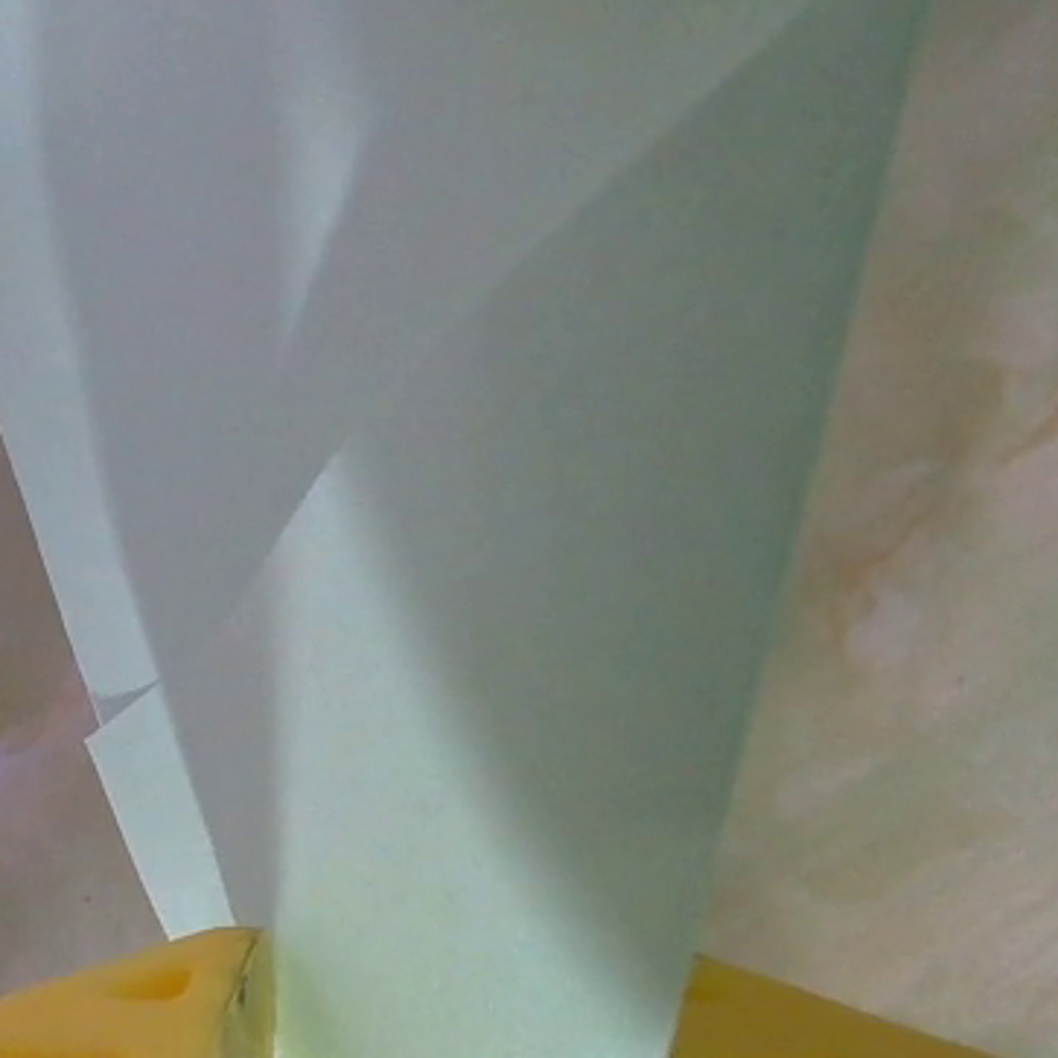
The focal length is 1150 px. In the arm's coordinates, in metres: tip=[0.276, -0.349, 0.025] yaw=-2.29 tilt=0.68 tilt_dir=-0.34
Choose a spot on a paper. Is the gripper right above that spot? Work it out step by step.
Paper: pixel (403, 252)
Going straight down, the gripper lands at: (412, 914)
Error right in the image ~ -0.003 m
Error up in the image ~ 0.060 m
Image right, in the arm's axes = (cos(yaw), sin(yaw)) = (cos(-2.29), sin(-2.29)) = (-0.659, -0.752)
Image up, in the arm's axes = (-sin(yaw), cos(yaw)) = (0.752, -0.659)
Move = error right * image right + error up * image up = -0.003 * (-0.659, -0.752) + 0.060 * (0.752, -0.659) = (0.047, -0.037) m
New position = tip + move = (0.276, -0.349) + (0.047, -0.037) = (0.323, -0.386) m
Distance to move = sqrt(0.047**2 + (-0.037)**2) = 0.060 m
Lined up (within 0.02 m)? 0.060 >= 0.02, so no
